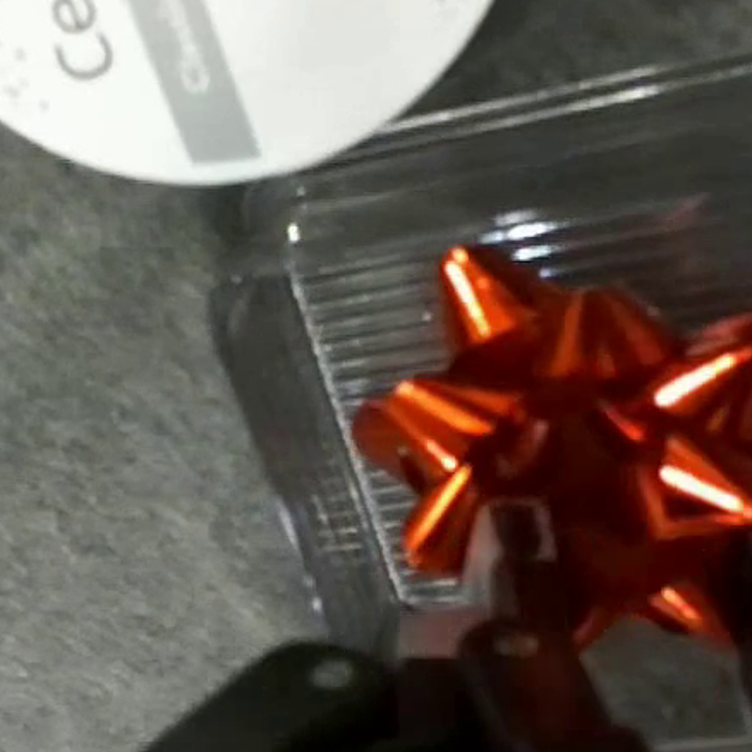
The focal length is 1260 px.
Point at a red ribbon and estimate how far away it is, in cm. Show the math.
Position in the image: (615, 412)
Edge pixels: (594, 640), (636, 300)
Apparent size = √((636 - 594)² + (640 - 300)²) = 343 px
True size ≈ 4.3 cm
Depth = focal length · true size / apparent size = 1260 · 4.3 / 343 = 15.8 cm
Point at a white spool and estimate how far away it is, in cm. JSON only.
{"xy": [169, 24], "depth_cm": 14.3}
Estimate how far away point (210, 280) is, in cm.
18.4
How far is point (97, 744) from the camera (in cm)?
24.7
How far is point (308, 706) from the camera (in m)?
0.113
